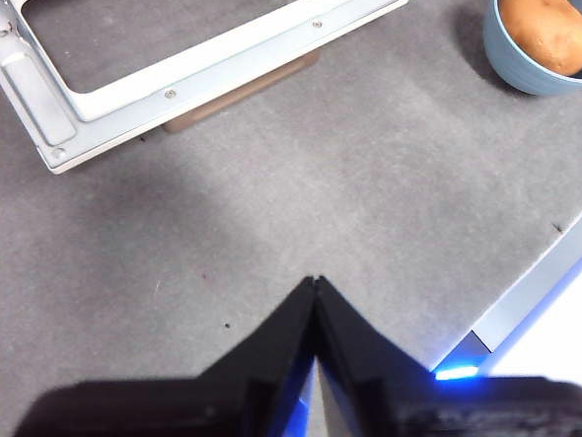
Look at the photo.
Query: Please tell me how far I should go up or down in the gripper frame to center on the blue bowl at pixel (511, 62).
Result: Up: 4.8 cm.
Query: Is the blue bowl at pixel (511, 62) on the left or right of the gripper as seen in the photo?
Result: Right.
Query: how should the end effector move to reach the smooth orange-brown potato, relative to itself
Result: Right: 18.5 cm / up: 7.9 cm / forward: 29.1 cm.
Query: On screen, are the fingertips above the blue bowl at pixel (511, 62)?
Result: No.
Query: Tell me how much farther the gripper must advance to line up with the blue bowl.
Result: 27.7 cm.
